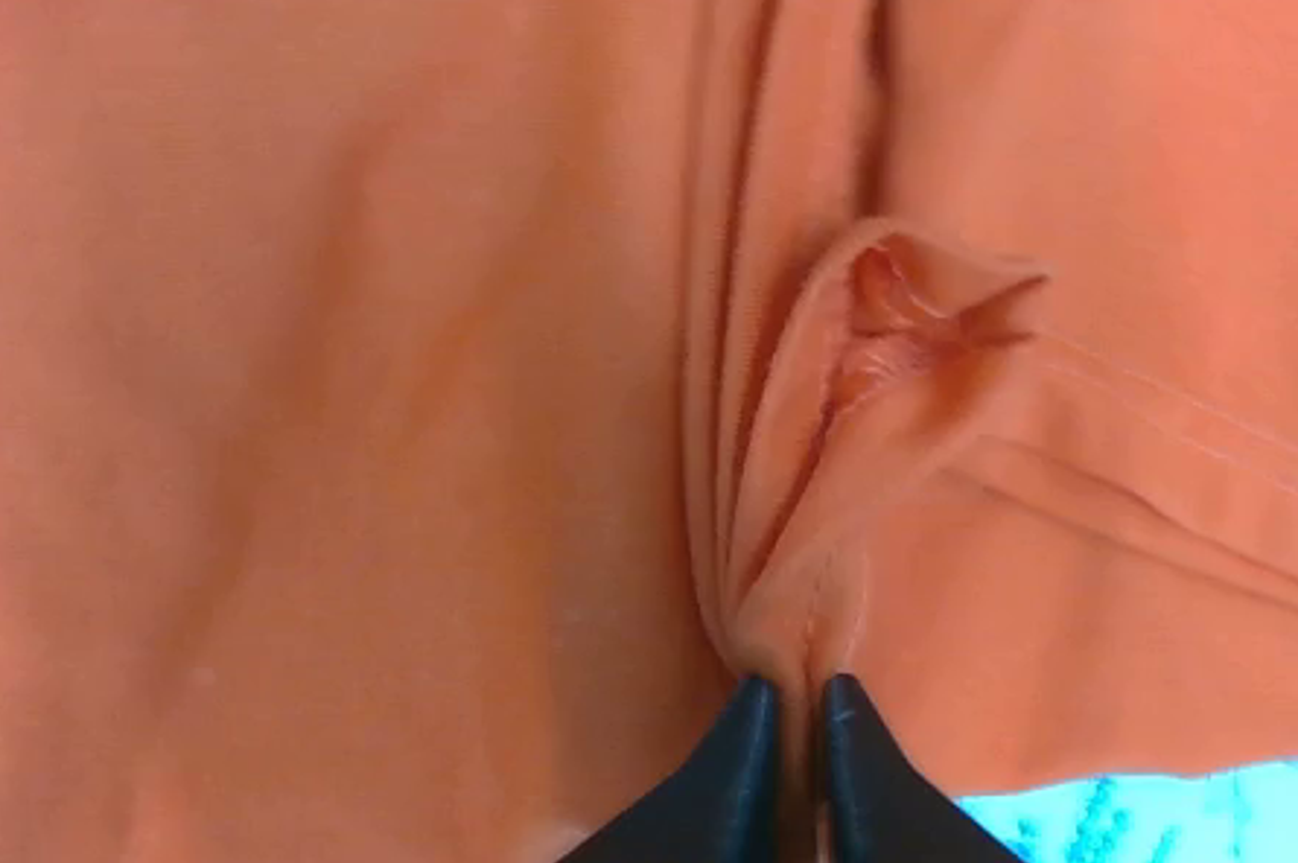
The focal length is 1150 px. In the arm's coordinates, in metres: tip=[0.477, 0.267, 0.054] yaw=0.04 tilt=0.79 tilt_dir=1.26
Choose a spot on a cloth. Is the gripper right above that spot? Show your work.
Cloth: at (488, 298)
Where the gripper would land: (788, 691)
Offset right in the image ≈ -0.036 m
Offset up in the image ≈ 0.052 m
Image right, in the arm's axes = (cos(yaw), sin(yaw)) = (cos(0.04), sin(0.04)) = (0.999, 0.040)
Image up, in the arm's axes = (-sin(yaw), cos(yaw)) = (-0.040, 0.999)
Move = offset right × image right + offset up × image up = -0.036 × (0.999, 0.040) + 0.052 × (-0.040, 0.999) = (-0.038, 0.051) m
New position = tip + move = (0.477, 0.267) + (-0.038, 0.051) = (0.439, 0.318) m
Distance to move = √((-0.038)² + 0.051²) = 0.064 m
Lined up (within 0.02 m)? 0.064 ≥ 0.02, so no
